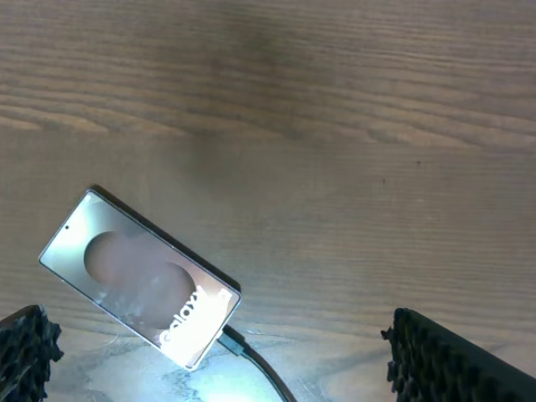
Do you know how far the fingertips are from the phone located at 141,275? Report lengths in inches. 9.0
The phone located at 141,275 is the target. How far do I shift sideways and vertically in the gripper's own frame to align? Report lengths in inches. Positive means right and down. -3.0, 4.7
